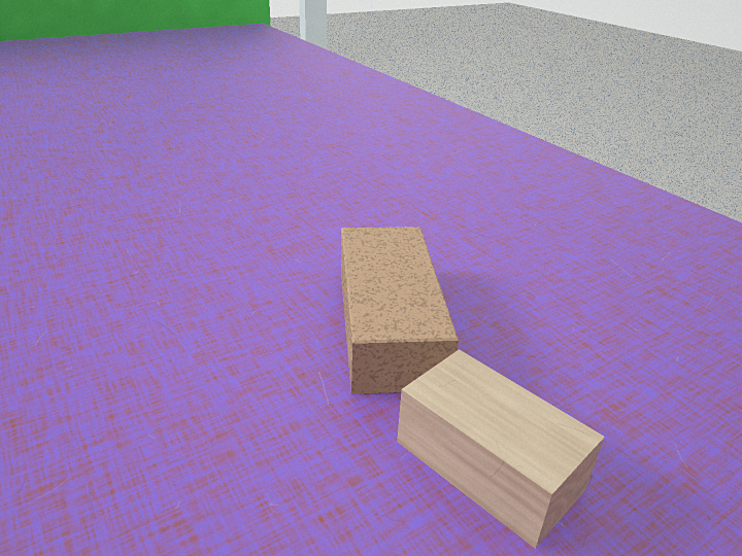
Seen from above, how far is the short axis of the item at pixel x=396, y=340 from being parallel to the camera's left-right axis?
6 deg

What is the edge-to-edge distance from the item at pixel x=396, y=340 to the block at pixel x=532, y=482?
5 mm

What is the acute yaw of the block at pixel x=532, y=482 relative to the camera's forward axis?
46 deg

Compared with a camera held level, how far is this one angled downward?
33 deg

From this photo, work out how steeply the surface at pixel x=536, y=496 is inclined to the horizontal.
90 deg

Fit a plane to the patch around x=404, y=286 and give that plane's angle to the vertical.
90 deg

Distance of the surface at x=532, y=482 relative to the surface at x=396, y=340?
74 mm

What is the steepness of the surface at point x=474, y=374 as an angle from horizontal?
0 deg

